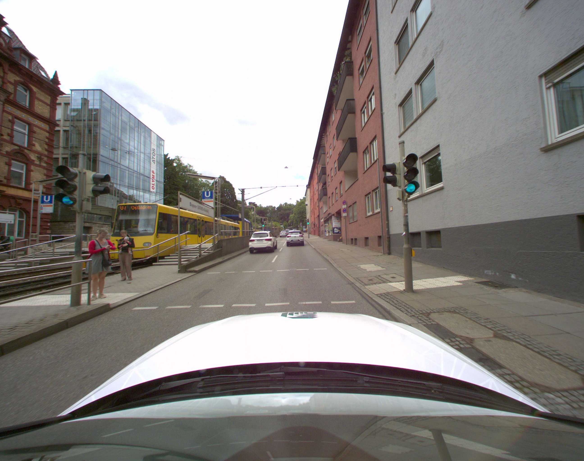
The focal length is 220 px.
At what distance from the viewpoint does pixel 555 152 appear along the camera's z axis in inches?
148

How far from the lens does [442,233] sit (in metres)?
6.67

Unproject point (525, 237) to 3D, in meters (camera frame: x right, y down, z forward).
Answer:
(4.49, 0.16, 4.28)

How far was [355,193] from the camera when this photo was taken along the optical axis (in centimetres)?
1561

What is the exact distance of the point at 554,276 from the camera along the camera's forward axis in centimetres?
381

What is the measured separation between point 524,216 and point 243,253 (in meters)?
15.1

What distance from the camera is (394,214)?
9784mm

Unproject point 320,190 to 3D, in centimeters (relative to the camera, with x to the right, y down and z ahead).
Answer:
(348, -552, 3133)

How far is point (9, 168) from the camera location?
61.0 feet

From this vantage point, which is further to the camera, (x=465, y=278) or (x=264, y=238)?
(x=264, y=238)

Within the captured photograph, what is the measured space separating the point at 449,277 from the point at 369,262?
11.7 feet

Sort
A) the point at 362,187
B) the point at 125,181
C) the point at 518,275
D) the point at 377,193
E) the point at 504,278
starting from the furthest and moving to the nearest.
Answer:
1. the point at 125,181
2. the point at 362,187
3. the point at 377,193
4. the point at 504,278
5. the point at 518,275

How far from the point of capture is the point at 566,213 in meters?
3.63

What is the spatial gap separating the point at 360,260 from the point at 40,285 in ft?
40.3

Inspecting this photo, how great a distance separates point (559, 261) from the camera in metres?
3.74

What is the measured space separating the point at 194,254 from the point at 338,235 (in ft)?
53.8

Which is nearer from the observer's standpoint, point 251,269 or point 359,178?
point 251,269

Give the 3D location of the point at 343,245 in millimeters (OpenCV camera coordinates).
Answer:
(3942, 1291, 18123)

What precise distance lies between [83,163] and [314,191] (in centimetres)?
4103

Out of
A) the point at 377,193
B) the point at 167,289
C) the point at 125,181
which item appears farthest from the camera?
the point at 125,181

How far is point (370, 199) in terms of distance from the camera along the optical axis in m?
13.0

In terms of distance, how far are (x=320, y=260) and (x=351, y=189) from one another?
7.89m

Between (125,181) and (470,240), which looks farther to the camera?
(125,181)
